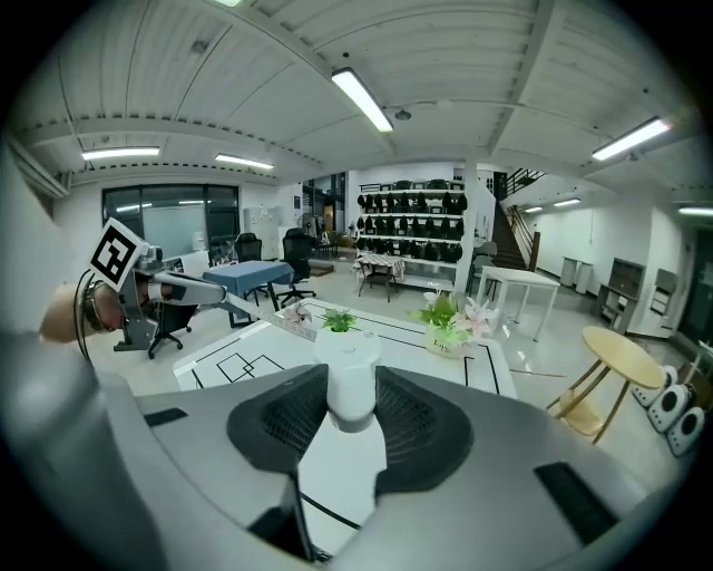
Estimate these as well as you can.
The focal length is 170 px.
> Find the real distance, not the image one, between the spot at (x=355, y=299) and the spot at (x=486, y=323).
Roughly 2.55 m
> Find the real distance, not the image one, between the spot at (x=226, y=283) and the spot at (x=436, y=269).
Roughly 3.89 m
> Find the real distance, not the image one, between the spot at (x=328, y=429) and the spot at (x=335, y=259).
Roughly 4.94 m
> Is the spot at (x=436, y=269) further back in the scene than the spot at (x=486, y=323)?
Yes
